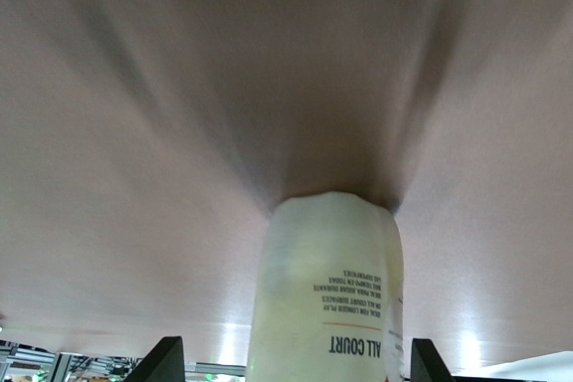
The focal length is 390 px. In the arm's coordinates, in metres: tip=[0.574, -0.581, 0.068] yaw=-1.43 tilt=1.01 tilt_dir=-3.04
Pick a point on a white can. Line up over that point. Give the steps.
White can: at (323, 378)
Going straight down, the gripper lands at: (307, 201)
Error right in the picture ≈ 0.012 m
Error up in the picture ≈ 0.019 m, ignoring height (the point only appears below the landing spot because of the viewpoint)
Picture right, in the arm's axes = (cos(yaw), sin(yaw)) = (cos(-1.43), sin(-1.43)) = (0.140, -0.990)
Picture up, in the arm's axes = (-sin(yaw), cos(yaw)) = (0.990, 0.140)
Move = error right * picture right + error up * picture up = 0.012 * (0.140, -0.990) + 0.019 * (0.990, 0.140) = (0.020, -0.009) m
Target = tip + move = (0.574, -0.581) + (0.020, -0.009) = (0.594, -0.590) m
Distance to move = sqrt(0.020^2 + (-0.009)^2) = 0.022 m
Lined up to begin with (within 0.02 m)? 0.022 >= 0.02, so no
